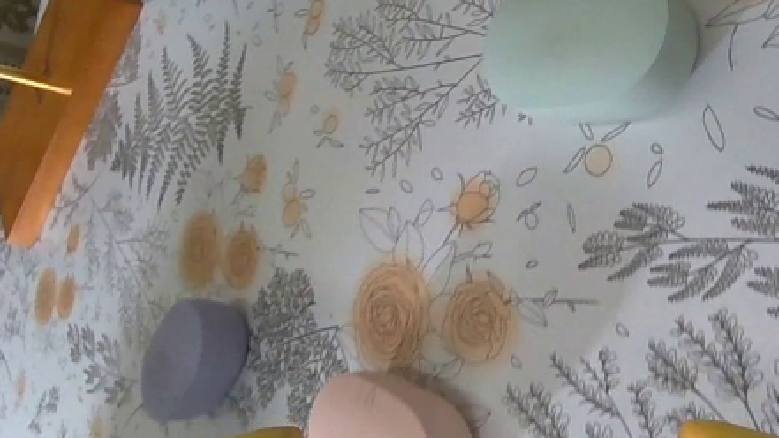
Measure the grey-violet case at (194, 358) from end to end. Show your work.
Actual size ≈ 5.4 cm
Edge pixels: (172, 420), (216, 300)
Apparent size = √((216 − 172)² + (420 − 300)²) = 128 px
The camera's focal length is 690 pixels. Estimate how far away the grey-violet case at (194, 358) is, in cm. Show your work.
Depth = focal length × actual size ÷ apparent size = 690 × 5.4 ÷ 128 = 29.1 cm
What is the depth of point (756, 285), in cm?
16.6
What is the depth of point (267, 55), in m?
0.33
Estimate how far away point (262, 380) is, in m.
0.29
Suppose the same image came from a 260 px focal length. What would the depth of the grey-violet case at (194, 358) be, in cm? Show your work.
Depth = focal length × actual size ÷ apparent size = 260 × 5.4 ÷ 128 = 11.0 cm
